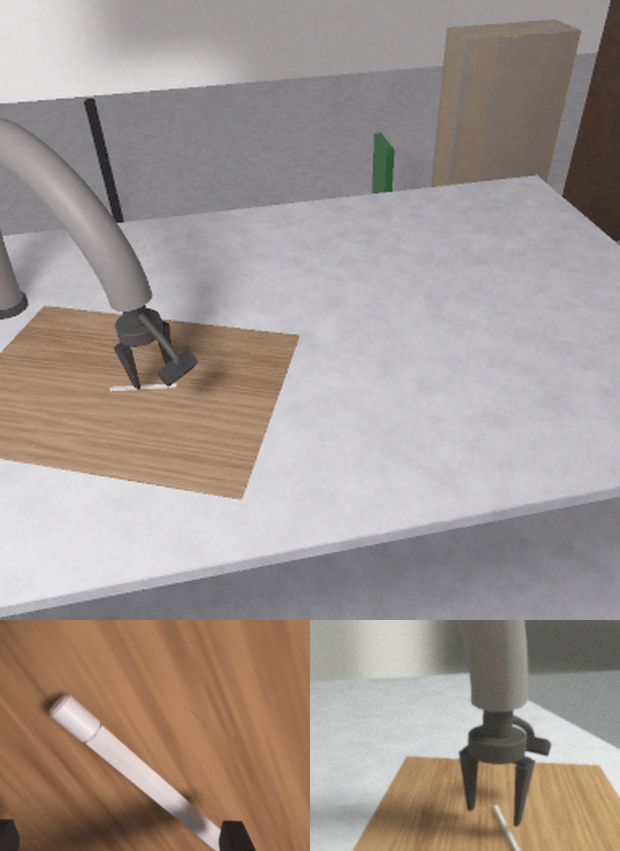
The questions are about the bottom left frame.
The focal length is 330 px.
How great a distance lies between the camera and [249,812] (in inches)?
5.41

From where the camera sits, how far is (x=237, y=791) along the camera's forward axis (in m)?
0.130

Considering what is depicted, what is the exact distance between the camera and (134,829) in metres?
0.143

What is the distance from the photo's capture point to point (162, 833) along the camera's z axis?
0.475ft

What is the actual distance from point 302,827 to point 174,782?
62mm

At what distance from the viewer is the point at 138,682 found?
4.03 inches

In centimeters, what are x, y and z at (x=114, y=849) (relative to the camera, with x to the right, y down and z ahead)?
(-1.9, 5.3, 15.2)

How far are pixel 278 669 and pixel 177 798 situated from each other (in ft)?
0.189

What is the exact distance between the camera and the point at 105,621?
3.59 inches

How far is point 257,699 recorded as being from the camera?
0.106 meters

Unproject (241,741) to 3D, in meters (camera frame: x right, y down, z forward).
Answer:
(0.030, 0.002, 0.116)

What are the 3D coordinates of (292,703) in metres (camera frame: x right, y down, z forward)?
(0.045, -0.011, 0.107)

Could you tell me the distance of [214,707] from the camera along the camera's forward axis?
0.108 meters

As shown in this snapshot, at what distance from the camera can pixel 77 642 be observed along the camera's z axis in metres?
0.095
